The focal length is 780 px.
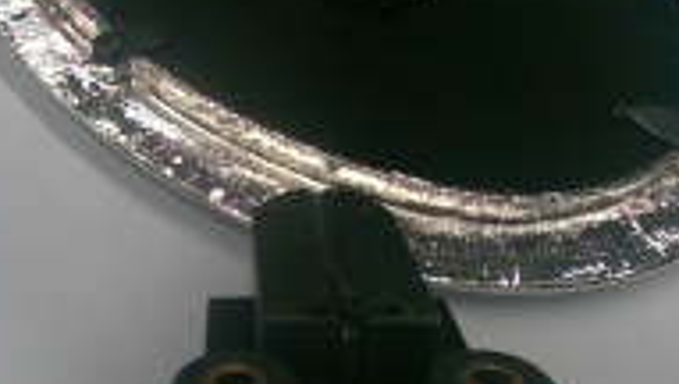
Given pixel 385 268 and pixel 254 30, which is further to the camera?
pixel 254 30

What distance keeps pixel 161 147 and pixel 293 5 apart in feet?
0.11

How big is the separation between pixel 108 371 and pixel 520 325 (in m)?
0.06

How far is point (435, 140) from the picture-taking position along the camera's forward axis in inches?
4.13

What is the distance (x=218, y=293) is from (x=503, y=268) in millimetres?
40

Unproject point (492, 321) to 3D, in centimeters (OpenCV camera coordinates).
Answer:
(2.2, 1.9, 11.4)

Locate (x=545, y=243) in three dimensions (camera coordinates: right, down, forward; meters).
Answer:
(0.031, 0.008, 0.120)

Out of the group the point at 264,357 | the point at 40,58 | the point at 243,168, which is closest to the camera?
the point at 264,357

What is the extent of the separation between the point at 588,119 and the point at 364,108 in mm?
32

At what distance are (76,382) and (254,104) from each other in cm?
4.5

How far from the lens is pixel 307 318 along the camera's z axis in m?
0.07

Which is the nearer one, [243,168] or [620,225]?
[243,168]

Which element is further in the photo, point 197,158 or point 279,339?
point 197,158

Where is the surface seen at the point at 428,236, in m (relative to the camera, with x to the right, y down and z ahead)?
(0.011, 0.006, 0.100)

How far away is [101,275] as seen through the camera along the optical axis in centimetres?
11.0

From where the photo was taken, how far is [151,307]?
0.356 feet

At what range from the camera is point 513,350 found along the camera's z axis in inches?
4.51

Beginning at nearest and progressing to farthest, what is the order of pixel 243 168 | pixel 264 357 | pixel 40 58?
pixel 264 357, pixel 243 168, pixel 40 58

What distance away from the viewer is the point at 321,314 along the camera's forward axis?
0.07 m

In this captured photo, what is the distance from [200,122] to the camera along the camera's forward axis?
4.02 inches

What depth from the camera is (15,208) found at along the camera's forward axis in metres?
0.11

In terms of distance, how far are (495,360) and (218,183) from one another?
44 mm

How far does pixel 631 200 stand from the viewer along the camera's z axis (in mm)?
126
